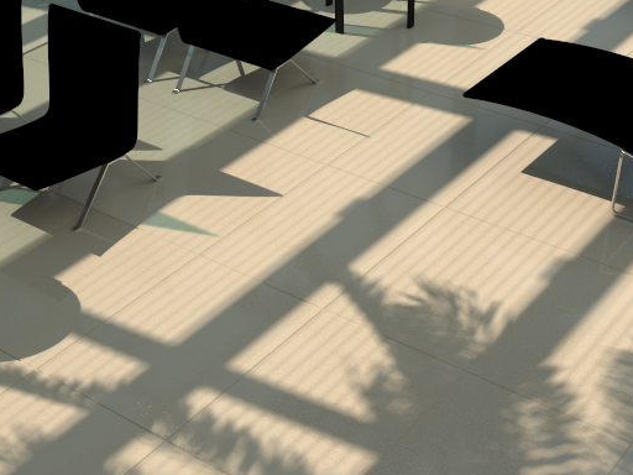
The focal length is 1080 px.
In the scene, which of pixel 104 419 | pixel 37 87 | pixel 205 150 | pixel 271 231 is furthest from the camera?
pixel 37 87

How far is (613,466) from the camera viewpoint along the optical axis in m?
4.37

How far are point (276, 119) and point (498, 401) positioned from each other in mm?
2888

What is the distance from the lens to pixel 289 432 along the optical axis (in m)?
4.60

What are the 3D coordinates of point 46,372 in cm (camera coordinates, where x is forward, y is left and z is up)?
(498, 125, -63)

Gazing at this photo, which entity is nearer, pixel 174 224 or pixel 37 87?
pixel 174 224

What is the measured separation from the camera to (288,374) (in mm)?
4924

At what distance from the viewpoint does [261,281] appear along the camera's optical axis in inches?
218

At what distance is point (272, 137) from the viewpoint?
22.2 ft

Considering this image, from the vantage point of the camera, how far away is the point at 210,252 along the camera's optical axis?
5.76 meters

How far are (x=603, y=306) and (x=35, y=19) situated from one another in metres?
4.65

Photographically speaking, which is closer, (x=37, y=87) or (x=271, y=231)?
(x=271, y=231)

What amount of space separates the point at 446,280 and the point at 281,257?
0.88 meters

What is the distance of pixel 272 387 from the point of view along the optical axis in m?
4.85

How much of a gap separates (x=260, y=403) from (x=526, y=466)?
1203mm

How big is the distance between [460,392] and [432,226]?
1.35m

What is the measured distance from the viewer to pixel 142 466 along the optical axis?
445 cm

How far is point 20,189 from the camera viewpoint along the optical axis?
6352 millimetres

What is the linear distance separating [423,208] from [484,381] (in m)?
1.48

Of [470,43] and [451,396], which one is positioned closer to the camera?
[451,396]

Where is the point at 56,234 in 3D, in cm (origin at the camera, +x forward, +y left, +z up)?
(595, 141, 1)

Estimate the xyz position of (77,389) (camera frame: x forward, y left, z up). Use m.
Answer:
(4.88, 1.09, -0.69)

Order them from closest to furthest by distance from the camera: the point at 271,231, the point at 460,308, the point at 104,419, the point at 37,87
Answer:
the point at 104,419 < the point at 460,308 < the point at 271,231 < the point at 37,87
